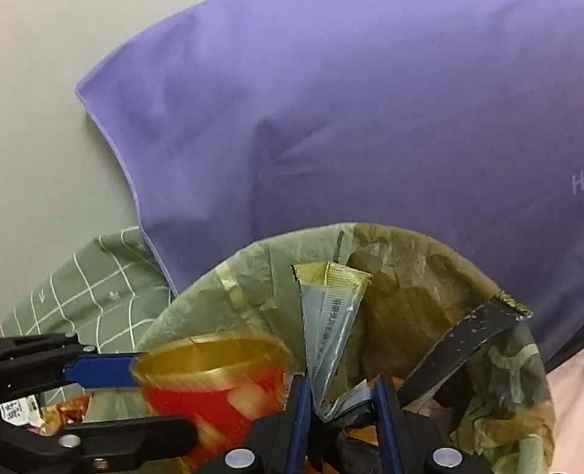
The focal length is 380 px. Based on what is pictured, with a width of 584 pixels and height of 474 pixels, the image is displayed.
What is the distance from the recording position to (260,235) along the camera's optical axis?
298mm

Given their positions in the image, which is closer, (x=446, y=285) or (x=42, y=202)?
(x=446, y=285)

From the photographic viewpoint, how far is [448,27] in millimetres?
284

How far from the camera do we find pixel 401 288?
181 millimetres

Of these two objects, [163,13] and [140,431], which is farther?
[163,13]

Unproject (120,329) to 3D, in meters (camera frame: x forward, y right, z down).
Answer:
(0.353, -0.179, 0.088)

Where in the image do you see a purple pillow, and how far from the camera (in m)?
(431, 128), 0.294 m

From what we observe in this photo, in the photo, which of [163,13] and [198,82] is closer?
[198,82]

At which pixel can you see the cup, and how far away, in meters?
(212, 384), 0.132 meters

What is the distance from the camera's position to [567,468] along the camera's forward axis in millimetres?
248

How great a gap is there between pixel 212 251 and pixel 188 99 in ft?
0.438

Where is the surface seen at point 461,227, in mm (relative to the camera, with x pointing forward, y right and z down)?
(326, 156, -12)

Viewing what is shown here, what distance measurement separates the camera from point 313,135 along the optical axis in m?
0.284

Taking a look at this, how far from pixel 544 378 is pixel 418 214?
22.9 cm

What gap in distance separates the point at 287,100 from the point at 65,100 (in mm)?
261

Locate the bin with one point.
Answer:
(401, 274)

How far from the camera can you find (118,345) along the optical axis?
0.339 meters

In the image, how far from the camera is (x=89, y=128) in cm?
36.5

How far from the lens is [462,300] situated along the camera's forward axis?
0.153 metres

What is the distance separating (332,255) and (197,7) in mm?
286
